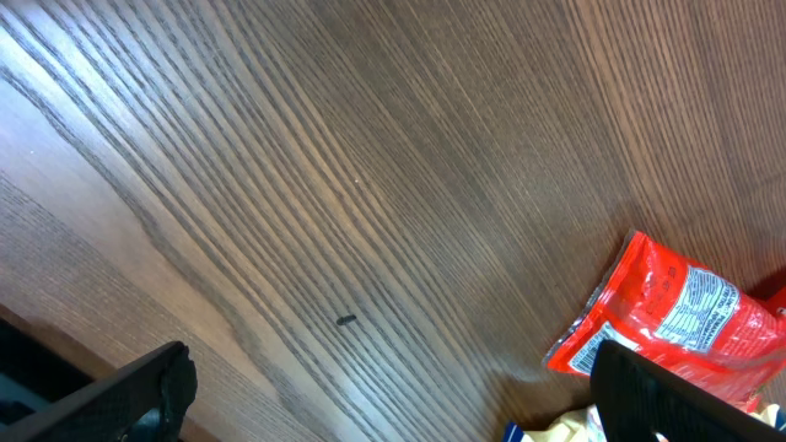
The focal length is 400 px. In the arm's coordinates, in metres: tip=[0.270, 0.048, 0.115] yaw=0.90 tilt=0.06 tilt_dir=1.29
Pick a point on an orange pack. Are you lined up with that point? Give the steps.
Orange pack: pixel (665, 307)
Going straight down, the gripper lands at: (380, 183)
Gap right in the picture: about 0.171 m
Gap up in the picture: about -0.075 m
Picture right, in the arm's axes = (cos(yaw), sin(yaw)) = (cos(0.90), sin(0.90)) = (0.622, 0.783)
Picture up, in the arm's axes = (-sin(yaw), cos(yaw)) = (-0.783, 0.622)
Move = gap right * picture right + gap up * picture up = 0.171 * (0.622, 0.783) + (-0.075) * (-0.783, 0.622) = (0.165, 0.087) m
New position = tip + move = (0.270, 0.048) + (0.165, 0.087) = (0.435, 0.135) m
Distance to move = sqrt(0.165^2 + 0.087^2) = 0.187 m
Lined up (within 0.02 m)? 0.187 >= 0.02, so no
